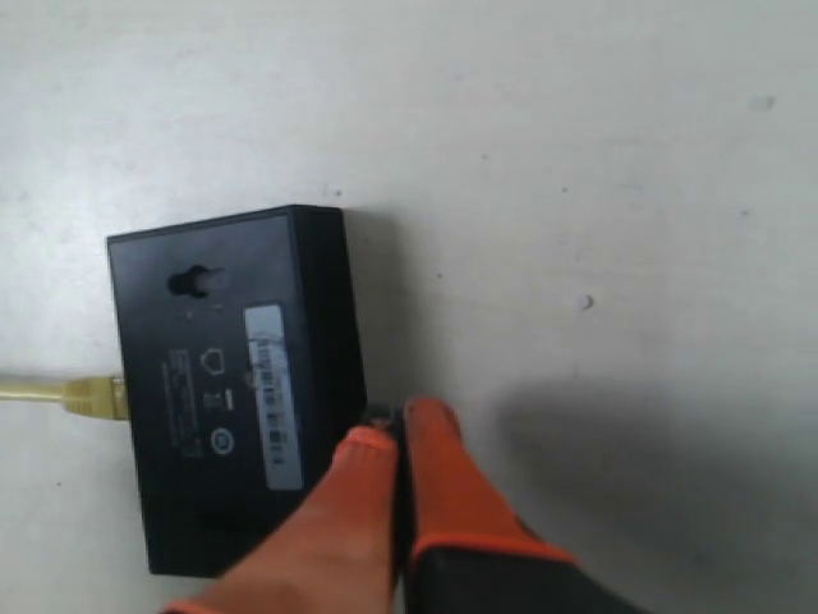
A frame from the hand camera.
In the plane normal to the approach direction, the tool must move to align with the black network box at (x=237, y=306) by 4 cm to the left and 2 cm up.
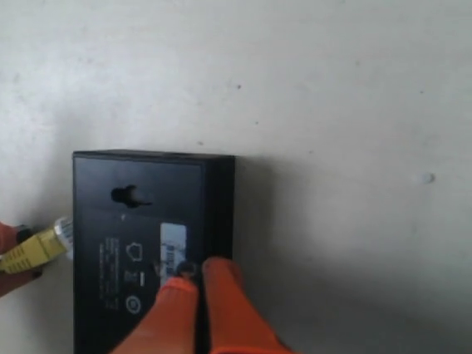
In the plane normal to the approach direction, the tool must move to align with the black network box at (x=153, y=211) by 1 cm to the left and 2 cm up.
